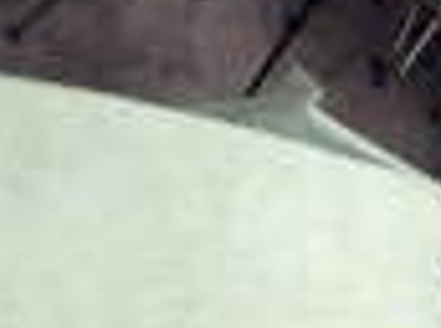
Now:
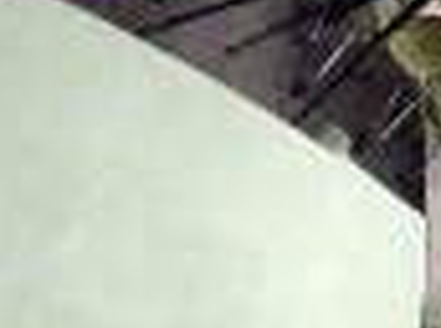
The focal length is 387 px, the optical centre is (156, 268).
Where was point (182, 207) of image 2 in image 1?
out of view
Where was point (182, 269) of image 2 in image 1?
out of view
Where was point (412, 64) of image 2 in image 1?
out of view
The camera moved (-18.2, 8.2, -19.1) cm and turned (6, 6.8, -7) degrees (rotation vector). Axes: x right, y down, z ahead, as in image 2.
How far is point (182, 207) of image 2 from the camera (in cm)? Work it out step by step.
In image 1: out of view, so can't triangulate
Estimated depth: about 35.7 cm
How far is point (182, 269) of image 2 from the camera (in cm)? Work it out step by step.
In image 1: out of view, so can't triangulate
Estimated depth: about 35.6 cm
